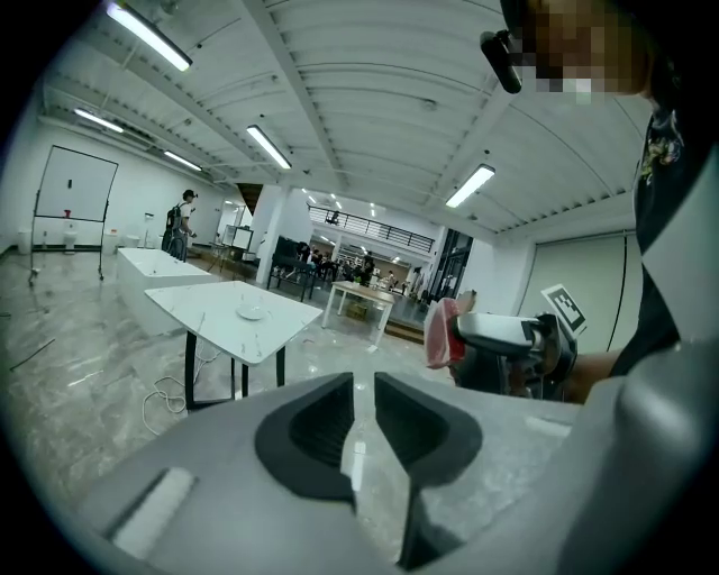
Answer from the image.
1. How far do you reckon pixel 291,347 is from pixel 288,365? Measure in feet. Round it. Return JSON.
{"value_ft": 1}
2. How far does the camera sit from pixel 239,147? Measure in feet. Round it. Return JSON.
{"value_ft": 8}
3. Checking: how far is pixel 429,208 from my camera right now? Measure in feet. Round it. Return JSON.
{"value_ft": 12}
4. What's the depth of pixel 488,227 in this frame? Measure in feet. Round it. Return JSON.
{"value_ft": 11}
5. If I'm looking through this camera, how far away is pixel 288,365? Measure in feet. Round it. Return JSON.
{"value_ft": 5}
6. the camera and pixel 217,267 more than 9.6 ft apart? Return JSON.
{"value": true}
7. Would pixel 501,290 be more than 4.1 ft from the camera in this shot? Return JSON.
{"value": true}
